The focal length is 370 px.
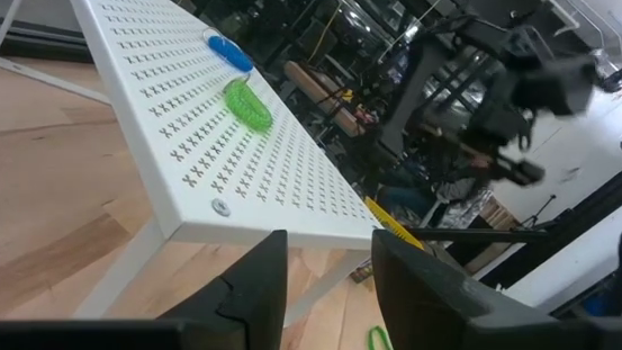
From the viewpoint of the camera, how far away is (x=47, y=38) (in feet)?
1.298

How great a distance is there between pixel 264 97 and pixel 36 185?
0.208 metres

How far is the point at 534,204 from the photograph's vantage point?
14.655ft

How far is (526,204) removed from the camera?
449.1 cm

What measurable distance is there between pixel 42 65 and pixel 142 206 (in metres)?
0.206

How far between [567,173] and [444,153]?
4685 millimetres

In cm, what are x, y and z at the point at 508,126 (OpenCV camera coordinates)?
(26.3, -6.4, 49.0)

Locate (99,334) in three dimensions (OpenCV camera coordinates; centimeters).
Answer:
(-2.0, 1.5, 3.4)

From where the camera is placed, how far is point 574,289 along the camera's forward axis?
4.495m

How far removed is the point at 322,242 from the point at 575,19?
4.534 metres

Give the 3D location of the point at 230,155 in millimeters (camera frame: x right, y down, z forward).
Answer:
(-46, -11, 205)

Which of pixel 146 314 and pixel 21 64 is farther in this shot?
pixel 21 64

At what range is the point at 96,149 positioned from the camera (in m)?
0.344

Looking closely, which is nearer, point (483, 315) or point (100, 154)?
point (483, 315)

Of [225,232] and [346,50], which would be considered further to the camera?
[346,50]

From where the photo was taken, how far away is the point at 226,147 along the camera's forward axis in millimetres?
210

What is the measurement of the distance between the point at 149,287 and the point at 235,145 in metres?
0.139

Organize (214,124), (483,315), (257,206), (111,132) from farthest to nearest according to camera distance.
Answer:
(111,132), (214,124), (257,206), (483,315)

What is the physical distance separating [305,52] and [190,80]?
13.259 feet

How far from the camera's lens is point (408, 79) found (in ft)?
2.503

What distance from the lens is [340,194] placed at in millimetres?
302

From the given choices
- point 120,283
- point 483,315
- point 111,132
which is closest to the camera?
point 483,315

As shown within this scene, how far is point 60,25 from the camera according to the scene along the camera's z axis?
43.2cm
